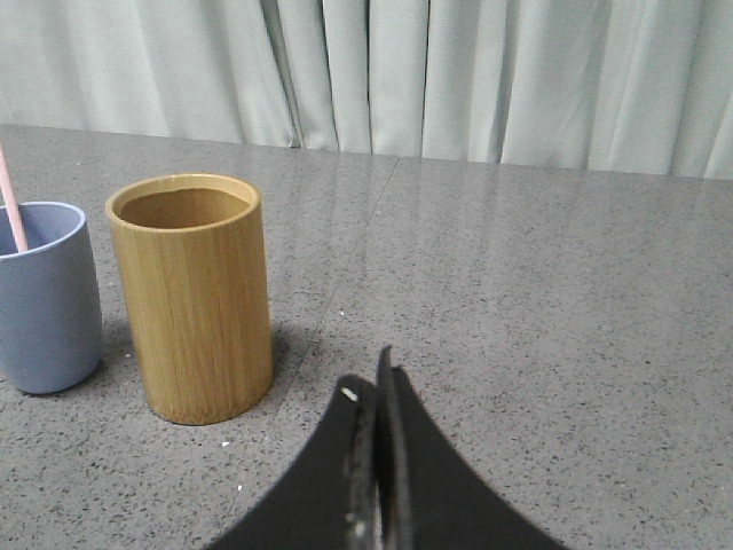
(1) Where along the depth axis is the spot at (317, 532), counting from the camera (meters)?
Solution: 0.064 m
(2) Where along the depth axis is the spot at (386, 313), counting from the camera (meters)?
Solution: 0.447 m
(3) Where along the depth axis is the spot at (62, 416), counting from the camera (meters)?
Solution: 0.345 m
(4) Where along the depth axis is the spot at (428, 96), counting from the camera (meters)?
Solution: 0.751 m
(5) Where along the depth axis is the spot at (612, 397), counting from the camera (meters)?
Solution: 0.365 m
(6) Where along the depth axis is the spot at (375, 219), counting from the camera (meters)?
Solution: 0.605 m
